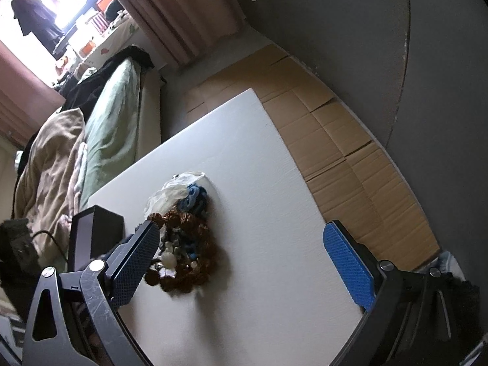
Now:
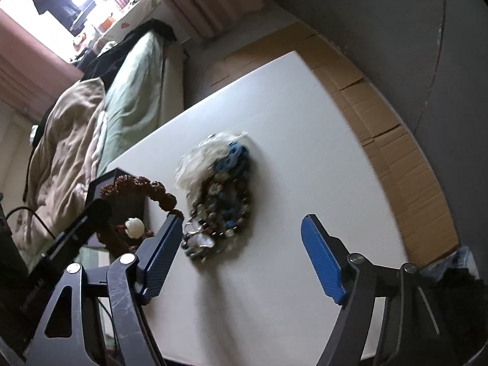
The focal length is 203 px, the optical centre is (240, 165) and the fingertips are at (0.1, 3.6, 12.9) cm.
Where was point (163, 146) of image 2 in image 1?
[136, 183]
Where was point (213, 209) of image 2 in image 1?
[177, 244]
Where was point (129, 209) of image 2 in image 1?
[107, 243]
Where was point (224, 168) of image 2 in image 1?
[185, 208]
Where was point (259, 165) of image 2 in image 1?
[216, 204]
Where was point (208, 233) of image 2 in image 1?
[174, 265]
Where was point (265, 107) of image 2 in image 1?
[222, 149]
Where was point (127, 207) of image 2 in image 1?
[105, 241]
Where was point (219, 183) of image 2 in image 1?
[181, 221]
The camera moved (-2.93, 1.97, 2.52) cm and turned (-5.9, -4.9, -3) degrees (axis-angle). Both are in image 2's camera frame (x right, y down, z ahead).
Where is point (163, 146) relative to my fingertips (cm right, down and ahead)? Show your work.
In image 1: (136, 183)
Lens distortion: too large to triangulate
Depth by eye ≈ 30.7 cm
Right of the camera ≈ -12.2 cm
Down from the camera ≈ -3.1 cm
From the fingertips = (right, down, depth) - fingertips = (-12.2, -3.1, 30.7) - (0.1, 3.6, 12.9) = (-12.3, -6.7, 17.8) cm
If I closed now, would that point be between the fingertips? no
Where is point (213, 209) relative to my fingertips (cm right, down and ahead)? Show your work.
In image 1: (177, 244)
Lens distortion: too large to triangulate
Depth by eye ≈ 19.9 cm
Right of the camera = (x - centre x) × depth / focal length = (213 - 240) × 19.9 / 203 = -2.6 cm
Down from the camera = (y - centre y) × depth / focal length = (209 - 165) × 19.9 / 203 = 4.3 cm
From the fingertips = (right, down, depth) - fingertips = (-2.6, 4.3, 19.9) - (0.1, 3.6, 12.9) = (-2.7, 0.7, 7.0) cm
If I closed now, would that point be between the fingertips? no
